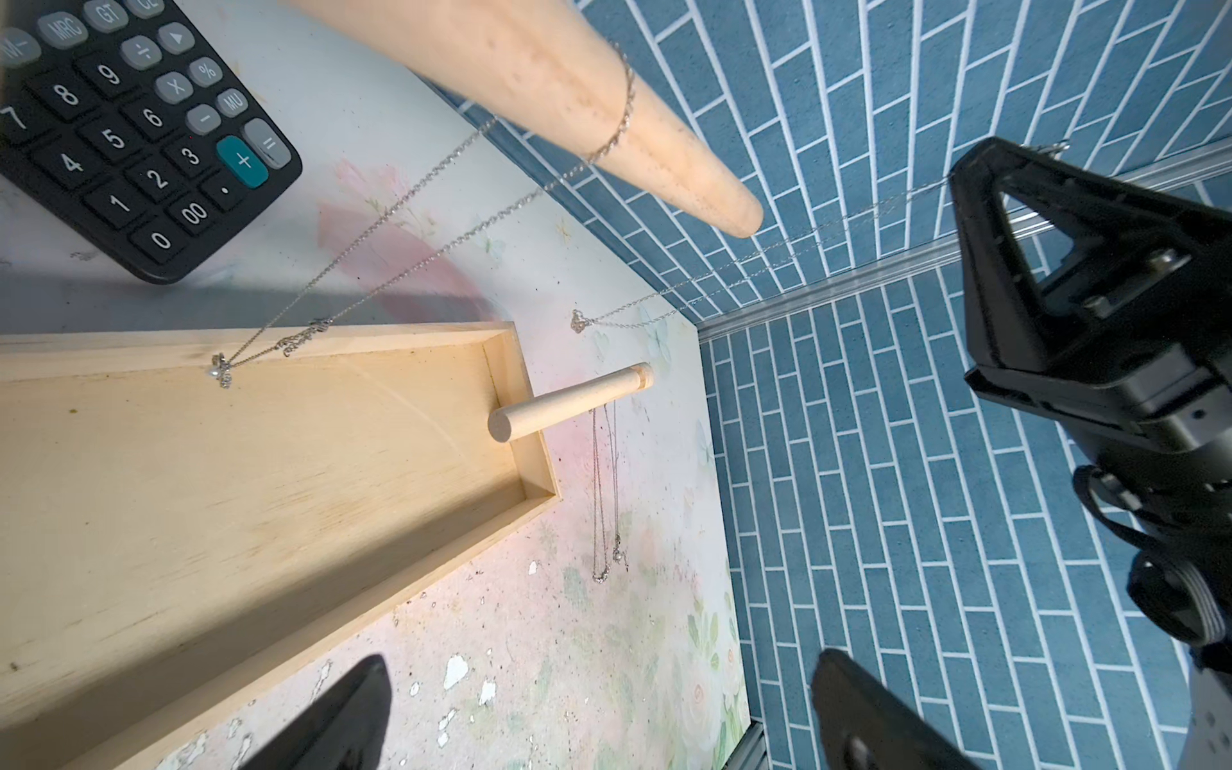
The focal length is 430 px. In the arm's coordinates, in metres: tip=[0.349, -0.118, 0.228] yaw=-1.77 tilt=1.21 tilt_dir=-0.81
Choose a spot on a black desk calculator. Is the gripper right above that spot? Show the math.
Black desk calculator: pixel (138, 140)
Spot straight below the gripper: (226, 634)
Offset right in the image: about -0.095 m
Offset up in the image: about 0.197 m
Image right, in the arm's axes = (cos(yaw), sin(yaw)) = (cos(-1.77), sin(-1.77)) = (-0.198, -0.980)
Image up, in the arm's axes = (-sin(yaw), cos(yaw)) = (0.980, -0.198)
Move = offset right * image right + offset up * image up = -0.095 * (-0.198, -0.980) + 0.197 * (0.980, -0.198) = (0.212, 0.054) m
New position = tip + move = (0.349, -0.118) + (0.212, 0.054) = (0.561, -0.064) m
Length of the move = sqrt(0.212^2 + 0.054^2) = 0.219 m
Lined up (within 0.02 m)? 0.219 >= 0.02, so no
